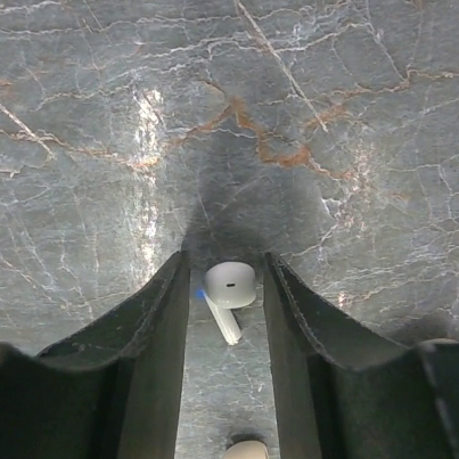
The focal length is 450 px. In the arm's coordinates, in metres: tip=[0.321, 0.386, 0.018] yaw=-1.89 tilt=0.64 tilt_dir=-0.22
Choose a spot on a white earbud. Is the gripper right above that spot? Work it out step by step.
White earbud: pixel (230, 279)
Where the gripper would land: (226, 263)
Error right in the image ≈ 0.002 m
Error up in the image ≈ -0.005 m
Image right, in the arm's axes = (cos(yaw), sin(yaw)) = (cos(-1.89), sin(-1.89)) = (-0.314, -0.949)
Image up, in the arm's axes = (-sin(yaw), cos(yaw)) = (0.949, -0.314)
Move = error right × image right + error up × image up = 0.002 × (-0.314, -0.949) + (-0.005) × (0.949, -0.314) = (-0.005, 0.000) m
New position = tip + move = (0.321, 0.386) + (-0.005, 0.000) = (0.316, 0.386) m
Length of the move = √((-0.005)² + 0.000²) = 0.005 m
Lined up (within 0.02 m)? 0.005 < 0.02, so yes
